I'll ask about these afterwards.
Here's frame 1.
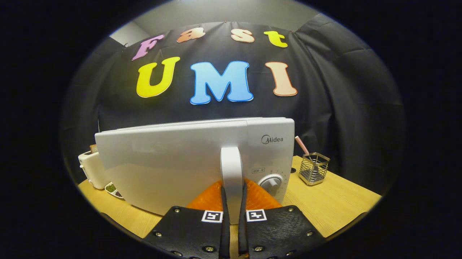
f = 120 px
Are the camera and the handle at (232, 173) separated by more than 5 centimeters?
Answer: Yes.
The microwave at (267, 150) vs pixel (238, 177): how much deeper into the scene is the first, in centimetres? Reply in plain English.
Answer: About 3.6 centimeters.
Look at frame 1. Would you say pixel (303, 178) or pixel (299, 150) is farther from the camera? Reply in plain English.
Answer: Pixel (299, 150) is further.
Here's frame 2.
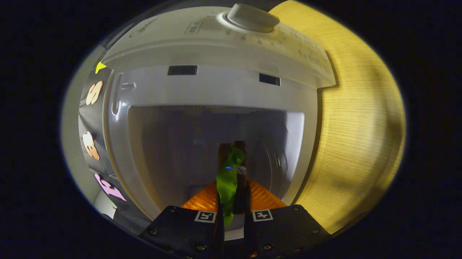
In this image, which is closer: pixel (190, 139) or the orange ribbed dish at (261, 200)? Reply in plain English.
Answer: the orange ribbed dish at (261, 200)
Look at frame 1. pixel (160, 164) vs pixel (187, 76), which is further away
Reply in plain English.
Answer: Looks like pixel (187, 76).
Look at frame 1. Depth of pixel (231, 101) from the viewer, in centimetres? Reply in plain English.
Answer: I'd say 61.6 centimeters.
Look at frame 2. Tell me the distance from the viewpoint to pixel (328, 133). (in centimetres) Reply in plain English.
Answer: The depth is 14.2 centimeters.
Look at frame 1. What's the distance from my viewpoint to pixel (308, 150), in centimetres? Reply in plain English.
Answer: Maybe 66.1 centimeters.
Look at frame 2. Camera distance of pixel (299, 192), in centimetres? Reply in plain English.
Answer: Around 18.5 centimeters.
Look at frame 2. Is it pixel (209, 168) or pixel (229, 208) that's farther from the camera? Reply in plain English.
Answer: Pixel (209, 168) is the more distant one.
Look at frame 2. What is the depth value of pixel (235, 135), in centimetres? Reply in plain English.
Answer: 22.8 centimeters from the camera.
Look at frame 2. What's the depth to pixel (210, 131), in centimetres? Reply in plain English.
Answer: I'd say 21.3 centimeters.
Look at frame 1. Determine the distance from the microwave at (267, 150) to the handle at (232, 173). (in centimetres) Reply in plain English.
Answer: Around 6.1 centimeters, point to point.
